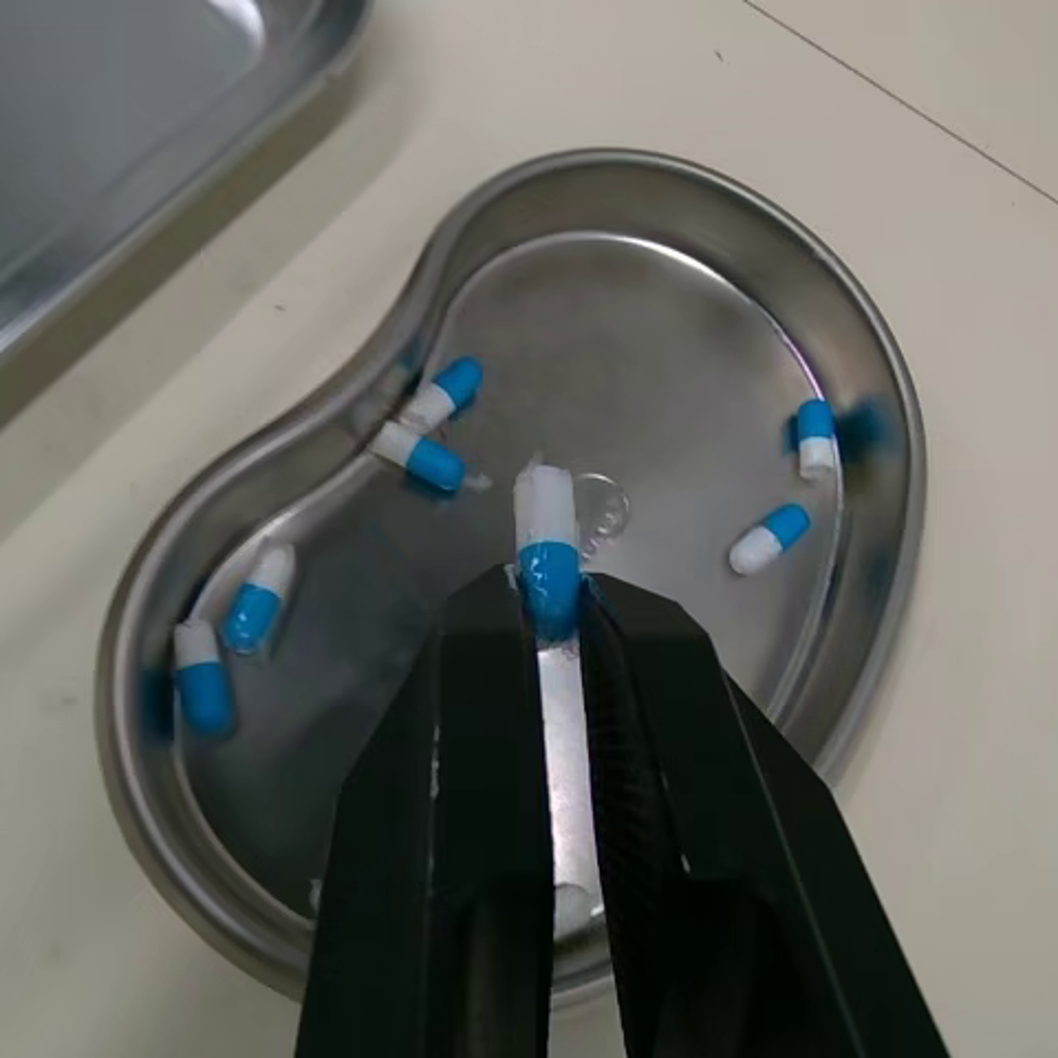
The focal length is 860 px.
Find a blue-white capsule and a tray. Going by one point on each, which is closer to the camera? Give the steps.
Blue-white capsule: at (201, 677), depth ≈ 14.2 cm
Tray: at (651, 318), depth ≈ 19.6 cm
Comparison: 14.2 < 19.6
Answer: blue-white capsule
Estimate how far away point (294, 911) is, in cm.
13.4
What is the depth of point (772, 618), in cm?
17.3
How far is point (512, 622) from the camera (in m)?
0.080
